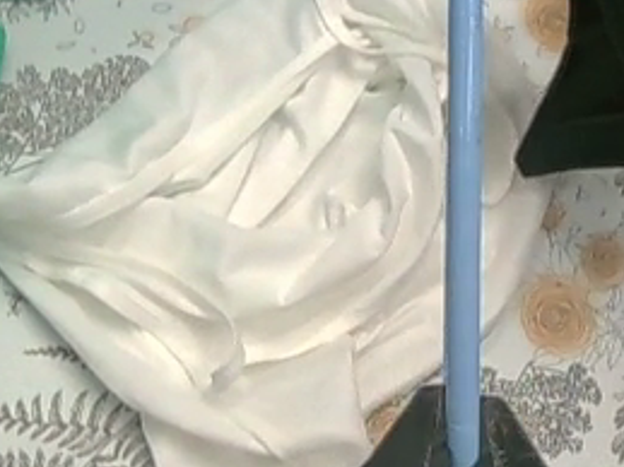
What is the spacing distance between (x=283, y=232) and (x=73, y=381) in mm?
104

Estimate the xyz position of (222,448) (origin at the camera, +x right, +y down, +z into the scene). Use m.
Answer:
(-0.034, 0.084, 0.373)

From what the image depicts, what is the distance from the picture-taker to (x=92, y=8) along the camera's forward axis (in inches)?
18.41

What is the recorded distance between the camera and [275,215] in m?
0.44

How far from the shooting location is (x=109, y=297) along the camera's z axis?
1.302ft

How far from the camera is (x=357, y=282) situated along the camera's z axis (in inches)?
15.83

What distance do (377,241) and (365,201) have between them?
4.8 cm

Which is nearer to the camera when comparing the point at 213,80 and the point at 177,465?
the point at 177,465

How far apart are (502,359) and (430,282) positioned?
0.164ft

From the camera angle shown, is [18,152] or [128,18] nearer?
[18,152]

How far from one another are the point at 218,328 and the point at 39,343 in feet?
0.25

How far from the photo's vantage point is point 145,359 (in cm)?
38.8

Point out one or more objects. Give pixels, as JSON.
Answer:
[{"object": "thin light-blue wire hanger", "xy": [463, 71]}]

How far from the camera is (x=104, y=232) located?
0.40m

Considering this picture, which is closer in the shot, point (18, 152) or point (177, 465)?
point (177, 465)

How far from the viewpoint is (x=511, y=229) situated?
0.46 metres

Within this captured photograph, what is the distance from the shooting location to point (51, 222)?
15.55 inches

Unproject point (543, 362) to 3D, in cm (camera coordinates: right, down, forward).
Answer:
(11.0, 6.1, 43.9)
